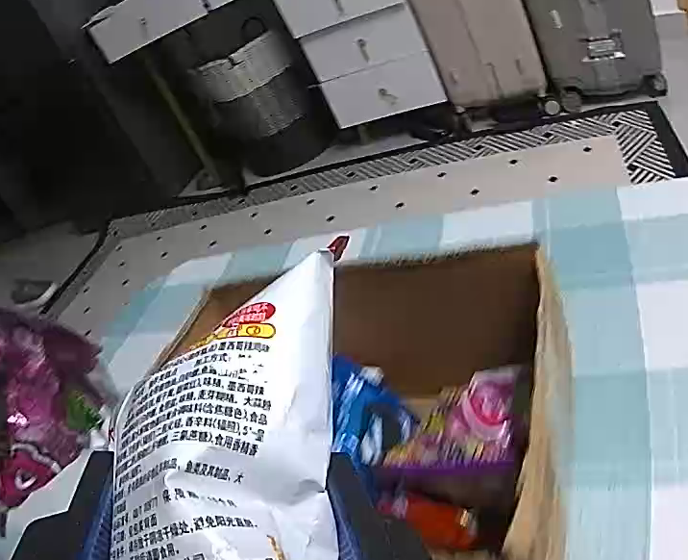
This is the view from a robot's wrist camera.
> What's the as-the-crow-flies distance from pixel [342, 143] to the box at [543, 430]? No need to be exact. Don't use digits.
One hundred eighty-five centimetres.
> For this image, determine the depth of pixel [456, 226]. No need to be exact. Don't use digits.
Fifty centimetres.
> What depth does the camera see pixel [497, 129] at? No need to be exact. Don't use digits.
One hundred sixty-two centimetres.
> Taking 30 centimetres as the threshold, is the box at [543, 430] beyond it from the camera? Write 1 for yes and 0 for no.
0
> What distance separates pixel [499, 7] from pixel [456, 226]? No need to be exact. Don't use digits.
One hundred twenty-one centimetres.
